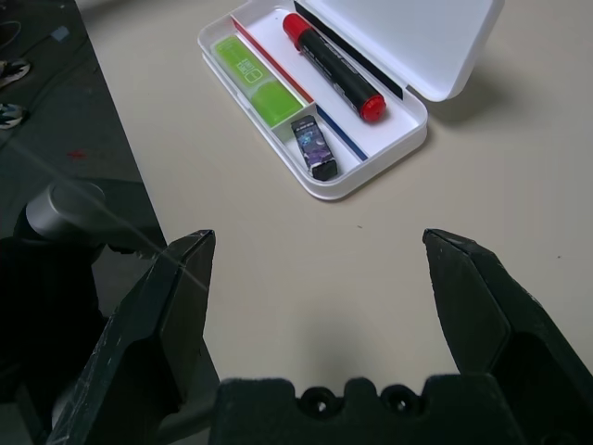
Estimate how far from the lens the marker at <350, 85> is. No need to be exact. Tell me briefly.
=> Roughly 23 cm from the viewpoint.
